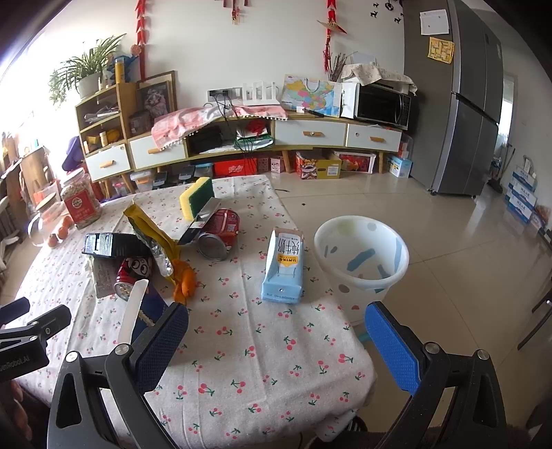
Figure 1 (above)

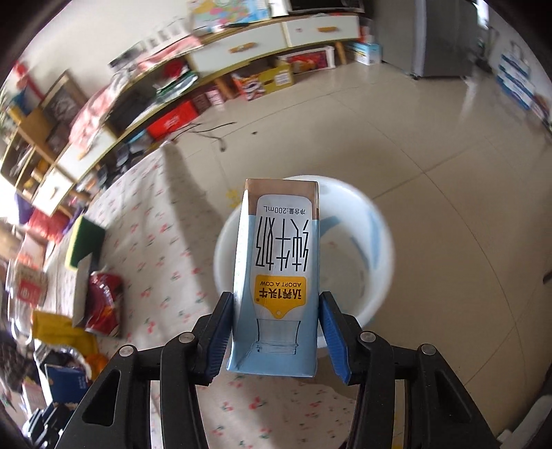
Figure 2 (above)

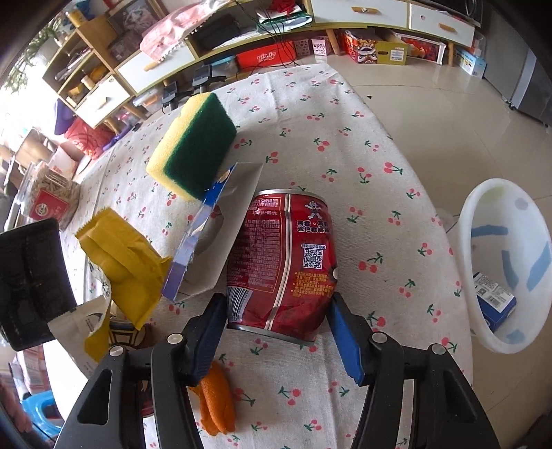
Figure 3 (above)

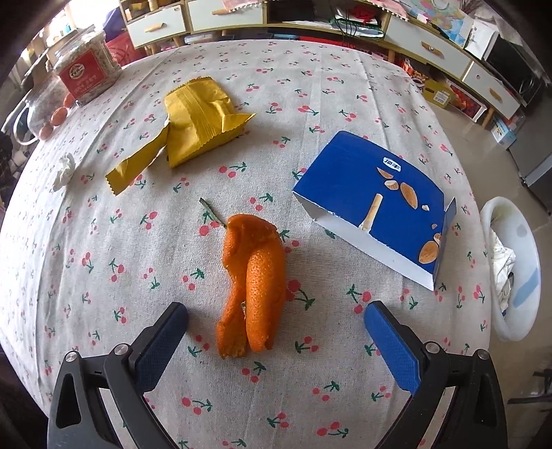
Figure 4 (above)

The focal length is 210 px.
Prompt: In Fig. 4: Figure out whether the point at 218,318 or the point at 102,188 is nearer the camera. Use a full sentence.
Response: In the comparison between the point at 102,188 and the point at 218,318, the closer to the camera is the point at 218,318.

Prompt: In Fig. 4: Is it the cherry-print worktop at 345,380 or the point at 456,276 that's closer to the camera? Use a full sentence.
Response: Comparing how far the cherry-print worktop at 345,380 and the point at 456,276 are from the camera, the nearer is the cherry-print worktop at 345,380.

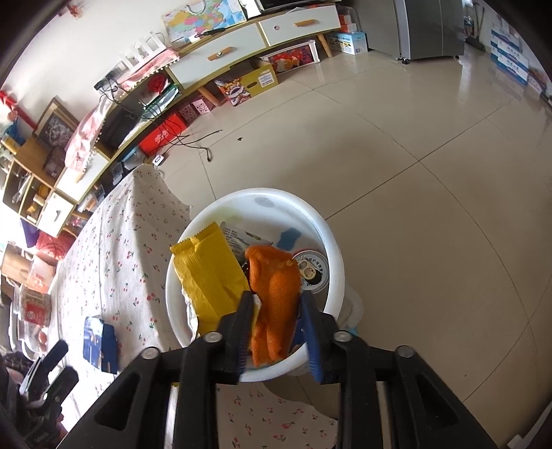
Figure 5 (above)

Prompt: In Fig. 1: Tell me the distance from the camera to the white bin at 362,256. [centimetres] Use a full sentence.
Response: The white bin at 362,256 lies at roughly 49.2 cm from the camera.

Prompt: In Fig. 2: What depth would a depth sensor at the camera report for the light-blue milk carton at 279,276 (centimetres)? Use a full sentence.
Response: The light-blue milk carton at 279,276 lies at roughly 11.5 cm from the camera.

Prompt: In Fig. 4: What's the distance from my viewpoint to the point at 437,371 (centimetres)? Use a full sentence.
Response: The z-distance from the camera to the point at 437,371 is 4.8 cm.

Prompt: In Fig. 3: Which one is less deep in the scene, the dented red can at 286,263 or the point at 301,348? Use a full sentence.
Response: Between the dented red can at 286,263 and the point at 301,348, the one closer to the camera is the dented red can at 286,263.

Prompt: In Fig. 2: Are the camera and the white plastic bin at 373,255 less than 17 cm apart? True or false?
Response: false

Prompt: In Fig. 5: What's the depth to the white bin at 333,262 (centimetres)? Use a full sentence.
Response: The range from the camera to the white bin at 333,262 is 16.1 cm.

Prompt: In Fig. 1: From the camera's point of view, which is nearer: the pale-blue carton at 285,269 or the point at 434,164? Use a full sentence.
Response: The nearer to the camera, of the pale-blue carton at 285,269 and the point at 434,164, is the pale-blue carton at 285,269.

